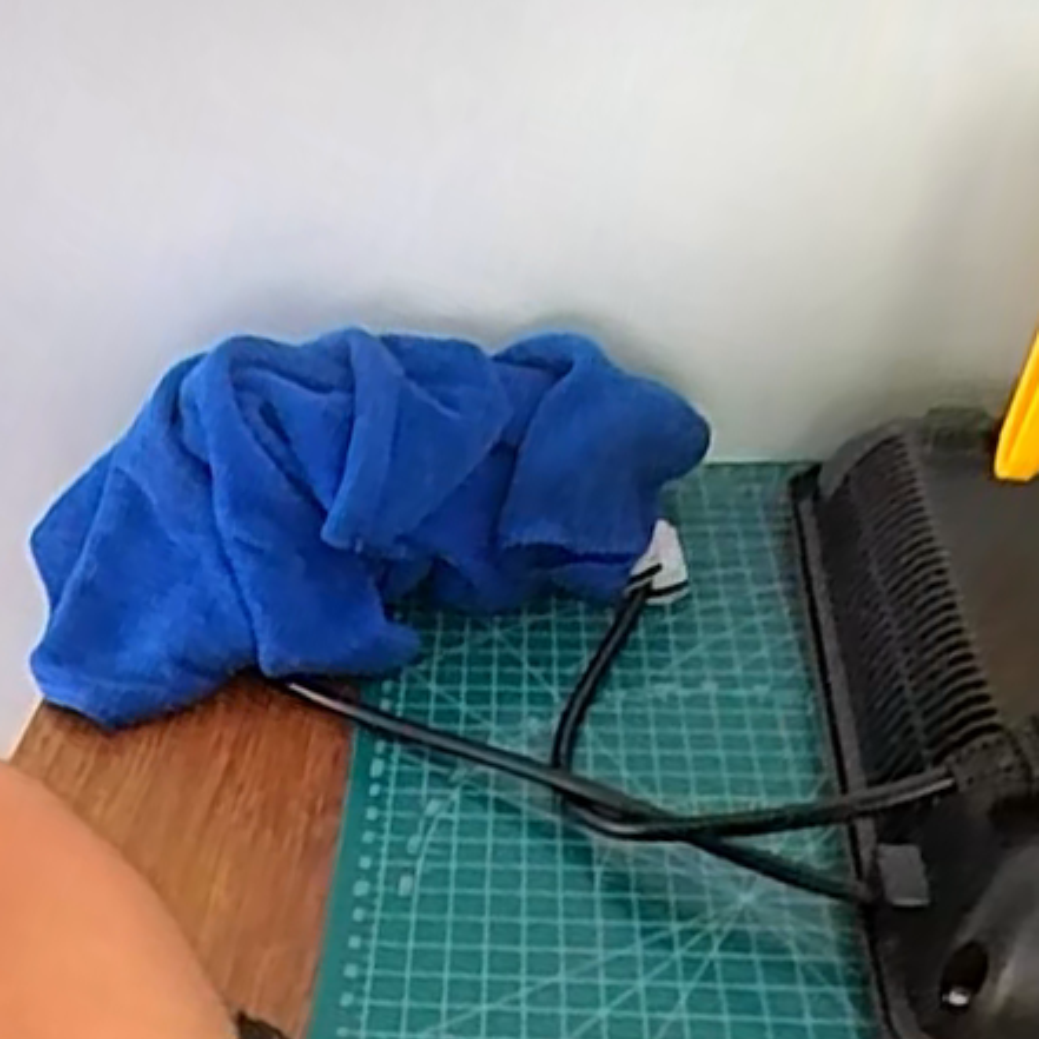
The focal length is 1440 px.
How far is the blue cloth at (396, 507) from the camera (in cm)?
48.4
